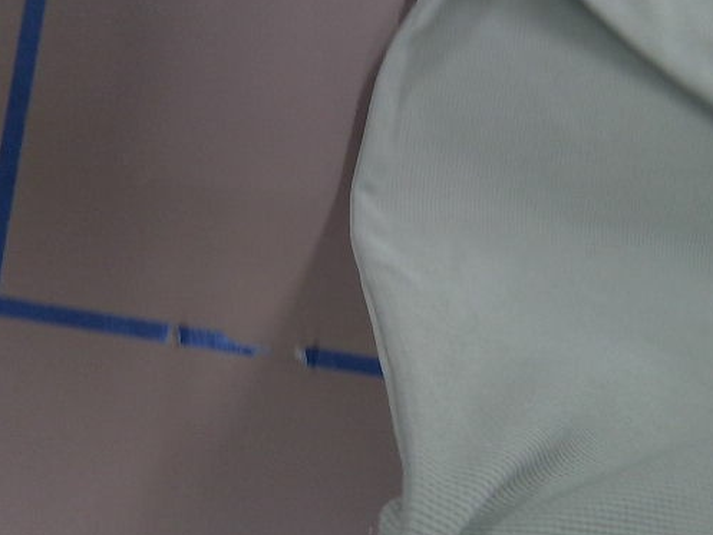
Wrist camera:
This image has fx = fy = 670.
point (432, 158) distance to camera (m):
0.363
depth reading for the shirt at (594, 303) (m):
0.372
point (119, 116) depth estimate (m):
0.345
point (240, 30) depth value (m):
0.348
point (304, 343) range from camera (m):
0.366
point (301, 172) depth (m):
0.358
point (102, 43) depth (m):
0.340
